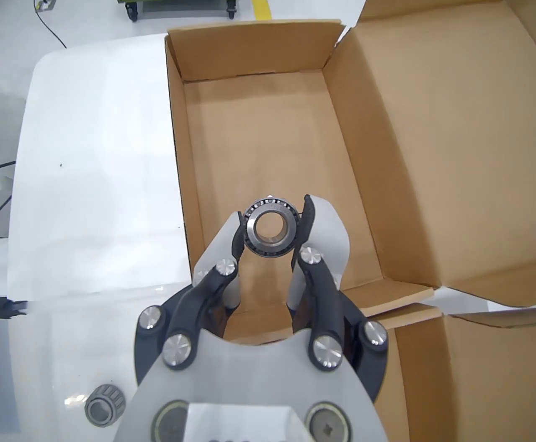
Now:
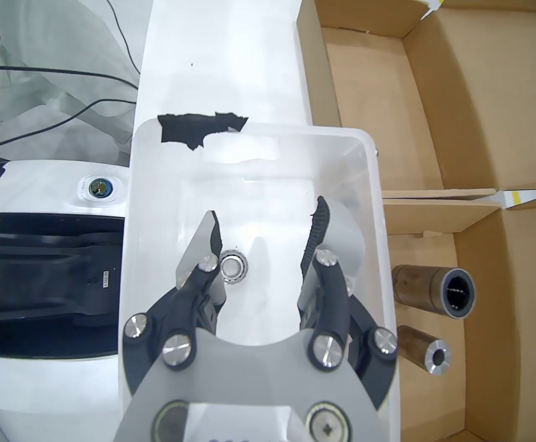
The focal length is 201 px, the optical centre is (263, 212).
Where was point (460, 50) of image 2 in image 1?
[385, 81]
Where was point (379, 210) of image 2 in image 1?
hidden
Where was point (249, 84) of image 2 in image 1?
[124, 176]
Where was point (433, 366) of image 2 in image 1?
out of view
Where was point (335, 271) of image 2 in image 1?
on the gripper
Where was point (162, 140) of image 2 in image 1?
out of view
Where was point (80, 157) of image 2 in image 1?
hidden
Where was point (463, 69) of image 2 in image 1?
[388, 110]
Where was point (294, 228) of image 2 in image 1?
hidden
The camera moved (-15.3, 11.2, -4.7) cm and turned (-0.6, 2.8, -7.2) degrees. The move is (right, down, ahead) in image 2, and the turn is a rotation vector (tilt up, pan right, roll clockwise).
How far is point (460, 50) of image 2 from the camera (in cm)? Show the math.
In image 1: (385, 81)
Lens distortion: too large to triangulate
Depth: about 25.7 cm
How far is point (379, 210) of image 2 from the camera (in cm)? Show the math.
In image 1: hidden, so can't triangulate
Depth: about 16.3 cm
